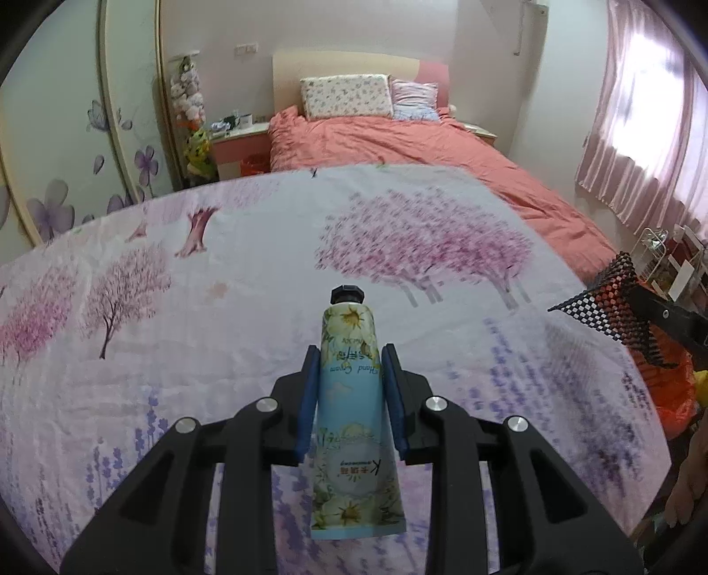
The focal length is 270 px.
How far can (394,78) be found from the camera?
1650 millimetres

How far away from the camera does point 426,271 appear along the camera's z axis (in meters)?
0.24

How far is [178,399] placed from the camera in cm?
14.4

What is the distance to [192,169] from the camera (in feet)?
5.50

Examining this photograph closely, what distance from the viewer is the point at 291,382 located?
94mm

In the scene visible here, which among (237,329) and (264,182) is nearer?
(237,329)

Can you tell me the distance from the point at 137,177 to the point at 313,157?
1.10 metres

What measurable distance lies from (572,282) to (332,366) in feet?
0.98

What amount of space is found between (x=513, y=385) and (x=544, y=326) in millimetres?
77

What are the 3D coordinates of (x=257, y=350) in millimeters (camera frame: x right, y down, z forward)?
(-65, 42, 176)

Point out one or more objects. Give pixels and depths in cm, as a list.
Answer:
- flowered tablecloth (221, 310): 19.7 cm
- nightstand (239, 142): 153.6 cm
- light blue hand cream tube (352, 412): 9.5 cm

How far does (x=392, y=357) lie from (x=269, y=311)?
0.12 meters

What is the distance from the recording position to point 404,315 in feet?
0.67

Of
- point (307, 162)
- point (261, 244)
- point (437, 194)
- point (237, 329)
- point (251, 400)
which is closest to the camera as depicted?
point (251, 400)

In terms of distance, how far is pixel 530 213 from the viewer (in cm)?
88.5

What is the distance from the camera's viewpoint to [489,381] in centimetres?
16.7

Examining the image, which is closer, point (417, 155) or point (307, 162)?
point (307, 162)

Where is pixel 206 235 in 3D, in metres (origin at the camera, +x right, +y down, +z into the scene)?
(-0.159, -0.059, 0.263)
